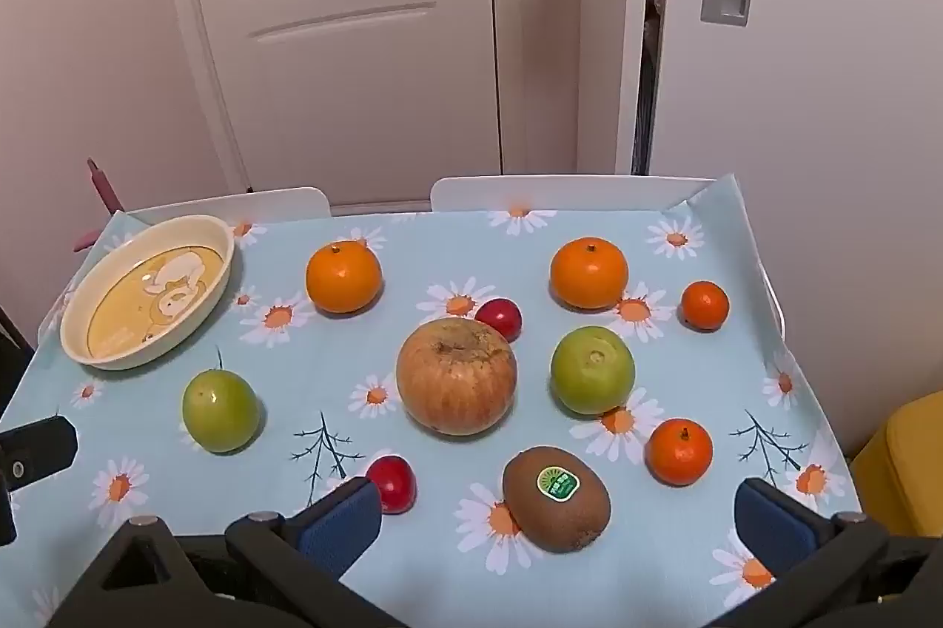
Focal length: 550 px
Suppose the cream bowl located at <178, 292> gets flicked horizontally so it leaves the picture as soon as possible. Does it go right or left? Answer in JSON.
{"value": "left"}
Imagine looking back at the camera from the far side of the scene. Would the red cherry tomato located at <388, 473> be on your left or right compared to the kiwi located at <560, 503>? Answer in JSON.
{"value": "right"}
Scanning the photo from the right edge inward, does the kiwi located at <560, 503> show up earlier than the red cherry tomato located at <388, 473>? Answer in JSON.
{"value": "yes"}
